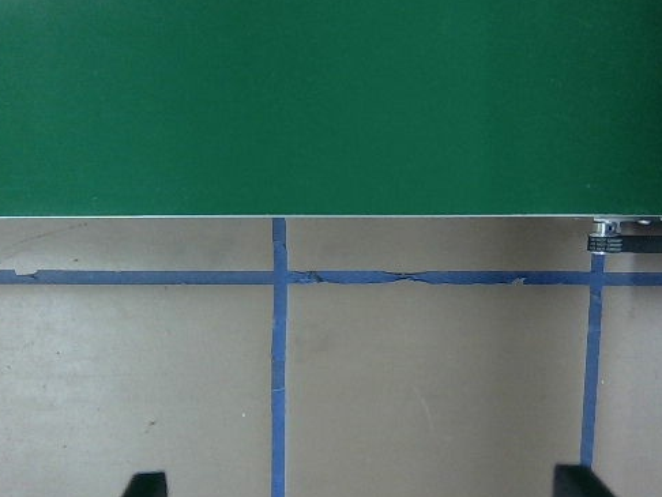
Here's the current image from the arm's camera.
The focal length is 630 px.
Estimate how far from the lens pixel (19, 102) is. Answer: 37.3 cm
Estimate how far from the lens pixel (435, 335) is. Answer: 48.0 cm
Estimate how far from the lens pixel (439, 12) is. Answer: 38.8 cm
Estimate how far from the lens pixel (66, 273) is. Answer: 45.3 cm
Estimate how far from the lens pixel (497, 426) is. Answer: 49.1 cm
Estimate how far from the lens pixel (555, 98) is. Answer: 39.8 cm
